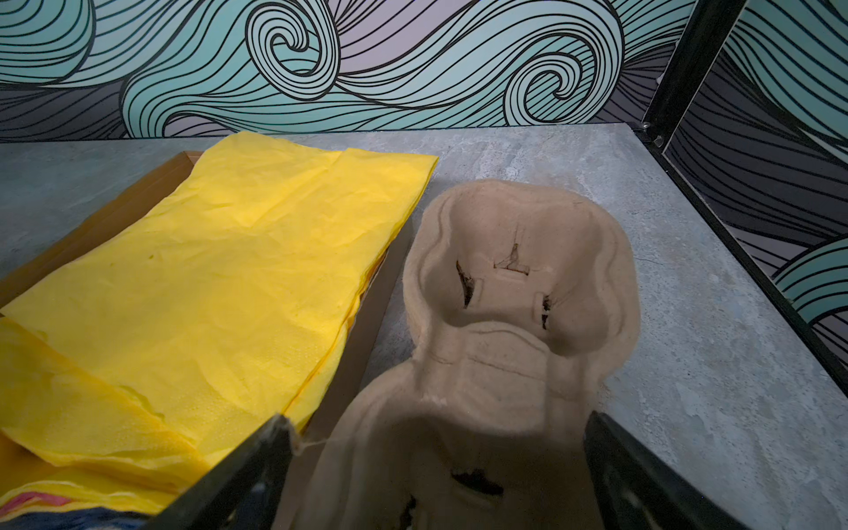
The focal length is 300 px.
range to the tan pulp carrier at pixel <518, 284> from gripper tips - 11 cm
